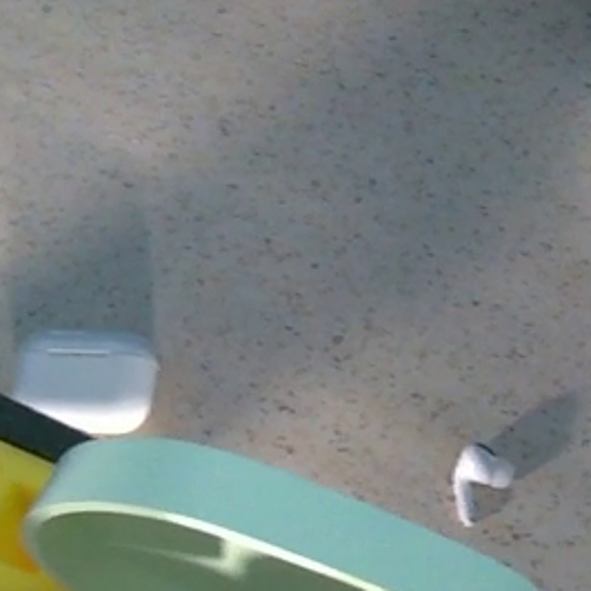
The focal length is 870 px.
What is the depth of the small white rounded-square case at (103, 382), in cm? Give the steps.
Actual size ≈ 5.7 cm
Opposite edges: (14, 382), (154, 382)
Size in pixels = 154 − 14 = 140 px
Depth = focal length × actual size / size in pixels = 870 × 5.7 / 140 = 35.4 cm
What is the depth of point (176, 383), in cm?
37.5
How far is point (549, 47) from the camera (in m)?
0.437
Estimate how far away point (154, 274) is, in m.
0.397
